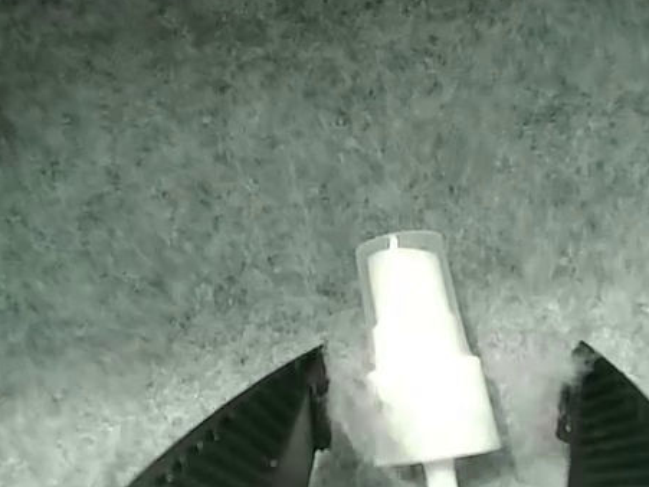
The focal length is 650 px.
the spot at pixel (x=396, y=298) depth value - 0.125 meters
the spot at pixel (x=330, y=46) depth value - 0.144 meters
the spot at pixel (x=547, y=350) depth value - 0.126 meters
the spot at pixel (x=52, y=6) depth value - 0.152 meters
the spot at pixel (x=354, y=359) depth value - 0.129 meters
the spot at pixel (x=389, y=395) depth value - 0.117 meters
